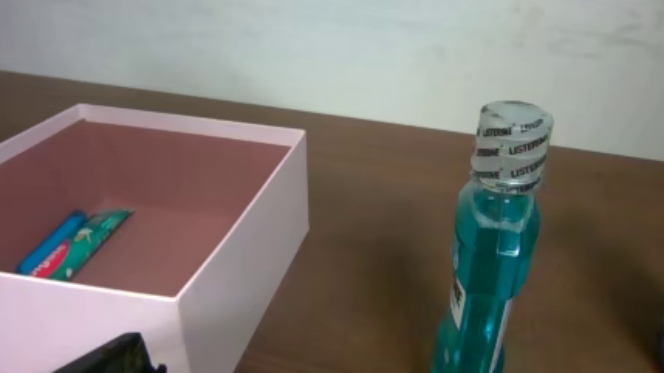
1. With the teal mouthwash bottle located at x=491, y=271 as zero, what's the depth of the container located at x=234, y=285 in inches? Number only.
3.0
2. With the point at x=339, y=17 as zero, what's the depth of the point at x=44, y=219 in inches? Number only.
-7.7
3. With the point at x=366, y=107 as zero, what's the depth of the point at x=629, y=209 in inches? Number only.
-7.0
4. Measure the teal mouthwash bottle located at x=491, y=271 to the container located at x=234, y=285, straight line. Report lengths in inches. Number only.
5.7
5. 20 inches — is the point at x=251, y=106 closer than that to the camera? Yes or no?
No
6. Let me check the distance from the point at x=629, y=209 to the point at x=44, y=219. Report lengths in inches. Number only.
20.0
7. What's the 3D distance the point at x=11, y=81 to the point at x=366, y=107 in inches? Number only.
19.9
